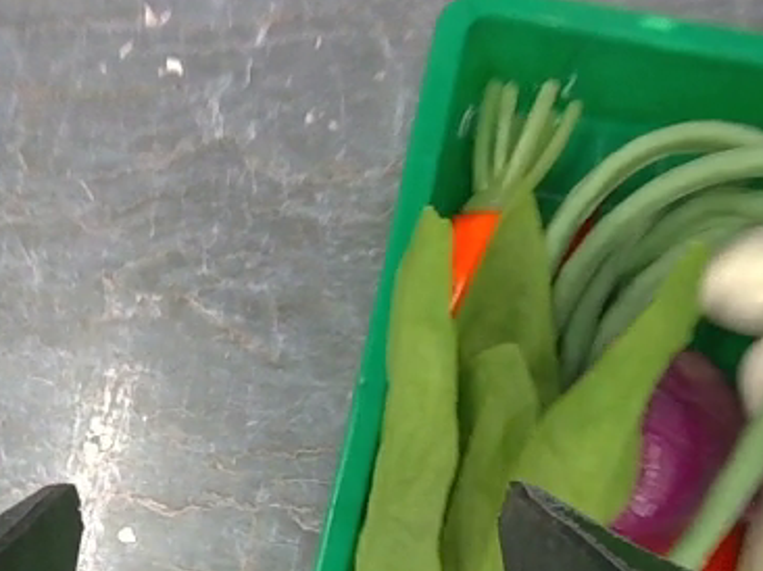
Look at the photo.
- Is the closest approach of the TCP's axis to the green crate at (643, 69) within 5 cm? Answer in JSON.
- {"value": false}
- How far ahead of the fingertips, in the direction they point, is the green crate in cm? Answer in JSON.
- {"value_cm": 18.9}
